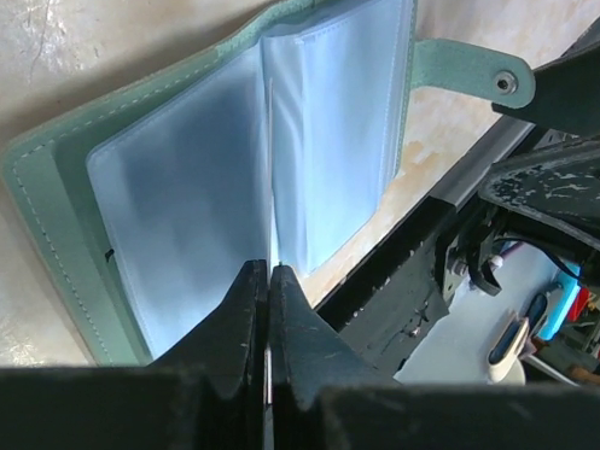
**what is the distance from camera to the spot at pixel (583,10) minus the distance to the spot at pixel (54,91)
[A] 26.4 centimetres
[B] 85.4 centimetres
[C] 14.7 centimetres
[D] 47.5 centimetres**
[A] 26.4 centimetres

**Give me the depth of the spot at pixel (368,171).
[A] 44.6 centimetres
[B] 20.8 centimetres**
[B] 20.8 centimetres

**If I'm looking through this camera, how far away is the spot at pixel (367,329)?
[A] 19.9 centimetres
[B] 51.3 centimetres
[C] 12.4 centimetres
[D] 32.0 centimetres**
[D] 32.0 centimetres

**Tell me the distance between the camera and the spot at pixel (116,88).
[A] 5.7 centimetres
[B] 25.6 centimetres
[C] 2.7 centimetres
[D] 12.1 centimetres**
[D] 12.1 centimetres

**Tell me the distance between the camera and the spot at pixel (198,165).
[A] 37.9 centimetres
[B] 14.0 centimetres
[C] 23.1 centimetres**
[B] 14.0 centimetres

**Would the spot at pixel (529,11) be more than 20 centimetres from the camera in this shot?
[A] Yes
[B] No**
[A] Yes

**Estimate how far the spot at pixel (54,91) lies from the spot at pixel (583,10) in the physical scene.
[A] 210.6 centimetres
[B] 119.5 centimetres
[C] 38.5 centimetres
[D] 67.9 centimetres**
[C] 38.5 centimetres

